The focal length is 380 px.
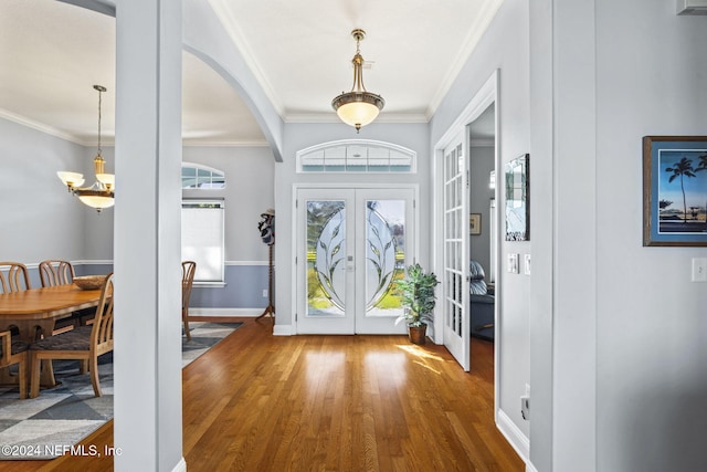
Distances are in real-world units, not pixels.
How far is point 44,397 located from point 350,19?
3799 mm

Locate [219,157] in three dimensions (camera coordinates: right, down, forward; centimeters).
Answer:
(-224, -131, 639)

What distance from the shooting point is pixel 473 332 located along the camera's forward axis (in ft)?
16.2

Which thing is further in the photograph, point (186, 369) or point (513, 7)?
point (186, 369)

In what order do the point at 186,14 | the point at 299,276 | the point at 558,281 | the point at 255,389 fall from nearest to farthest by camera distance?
the point at 558,281, the point at 186,14, the point at 255,389, the point at 299,276

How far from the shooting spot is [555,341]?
1.71 m

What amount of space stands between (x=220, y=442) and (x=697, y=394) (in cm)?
256

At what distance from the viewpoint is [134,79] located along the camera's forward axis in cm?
175

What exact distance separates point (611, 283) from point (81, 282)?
4.47m

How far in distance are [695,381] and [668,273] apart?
518 mm

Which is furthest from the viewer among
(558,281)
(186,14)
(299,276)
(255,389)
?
(299,276)

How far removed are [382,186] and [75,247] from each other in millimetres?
5139

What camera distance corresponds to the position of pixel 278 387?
3.29 m

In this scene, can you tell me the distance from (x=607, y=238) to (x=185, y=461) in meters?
2.44

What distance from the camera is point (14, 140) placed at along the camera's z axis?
17.1 feet

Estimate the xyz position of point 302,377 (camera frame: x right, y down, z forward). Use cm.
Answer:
(-47, 130, 353)

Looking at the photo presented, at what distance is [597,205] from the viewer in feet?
5.84

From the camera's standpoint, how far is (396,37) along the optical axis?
3.13 meters

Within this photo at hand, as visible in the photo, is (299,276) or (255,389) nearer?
(255,389)

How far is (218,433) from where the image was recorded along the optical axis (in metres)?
2.50

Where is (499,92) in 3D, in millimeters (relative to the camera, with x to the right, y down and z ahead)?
(996, -977, 2605)

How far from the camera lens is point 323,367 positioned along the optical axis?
150 inches
